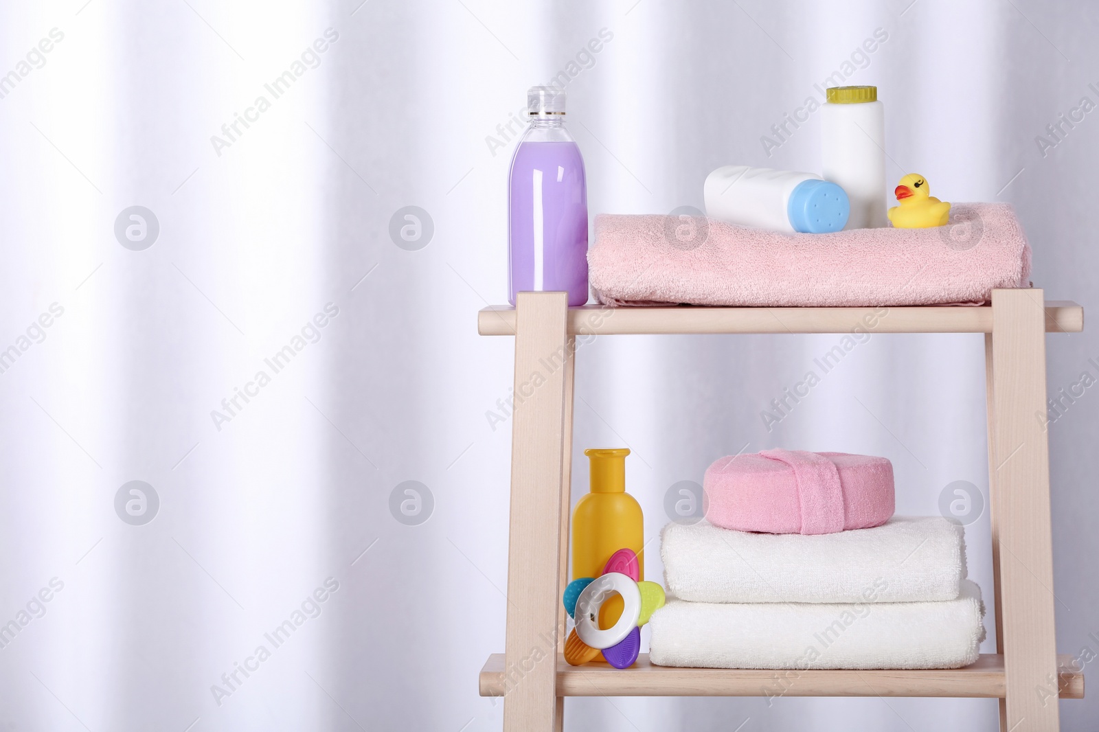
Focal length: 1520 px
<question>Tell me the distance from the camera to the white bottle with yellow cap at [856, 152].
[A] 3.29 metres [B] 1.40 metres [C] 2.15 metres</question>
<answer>B</answer>
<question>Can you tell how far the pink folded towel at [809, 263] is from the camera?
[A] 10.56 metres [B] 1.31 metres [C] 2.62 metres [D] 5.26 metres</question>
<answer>B</answer>
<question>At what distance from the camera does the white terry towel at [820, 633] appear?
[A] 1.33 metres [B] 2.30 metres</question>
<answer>A</answer>
